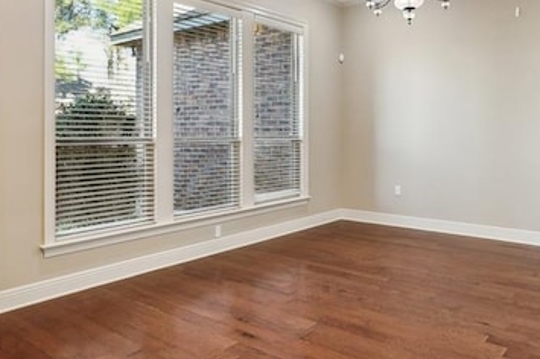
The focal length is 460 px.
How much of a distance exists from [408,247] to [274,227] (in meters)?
1.50

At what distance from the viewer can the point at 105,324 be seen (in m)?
3.07

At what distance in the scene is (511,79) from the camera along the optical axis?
16.2 feet

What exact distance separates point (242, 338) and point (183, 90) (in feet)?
7.78

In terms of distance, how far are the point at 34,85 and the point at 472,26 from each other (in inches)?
179

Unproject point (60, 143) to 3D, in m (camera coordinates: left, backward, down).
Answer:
(1.56, -3.48, -0.28)

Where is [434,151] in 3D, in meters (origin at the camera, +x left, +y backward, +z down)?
(-2.01, -5.57, -0.36)

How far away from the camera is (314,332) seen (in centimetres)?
294

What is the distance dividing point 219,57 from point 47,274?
248 centimetres

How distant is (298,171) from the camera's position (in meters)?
5.79

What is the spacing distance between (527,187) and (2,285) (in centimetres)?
494

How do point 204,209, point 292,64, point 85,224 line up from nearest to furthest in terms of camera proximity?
point 85,224 < point 204,209 < point 292,64

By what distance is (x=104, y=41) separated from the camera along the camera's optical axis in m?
3.67

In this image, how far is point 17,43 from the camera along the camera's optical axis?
10.4 feet

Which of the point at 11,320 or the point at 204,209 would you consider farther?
the point at 204,209

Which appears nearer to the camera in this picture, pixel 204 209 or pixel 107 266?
pixel 107 266

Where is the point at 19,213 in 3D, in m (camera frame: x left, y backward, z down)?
(1.74, -3.31, 0.22)

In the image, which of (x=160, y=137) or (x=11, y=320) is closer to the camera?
(x=11, y=320)

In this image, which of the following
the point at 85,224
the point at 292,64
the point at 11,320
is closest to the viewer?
the point at 11,320

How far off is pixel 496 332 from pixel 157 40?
11.1 feet

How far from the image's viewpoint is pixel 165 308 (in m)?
3.34

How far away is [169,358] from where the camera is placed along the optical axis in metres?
2.64

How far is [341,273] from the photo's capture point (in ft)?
13.4
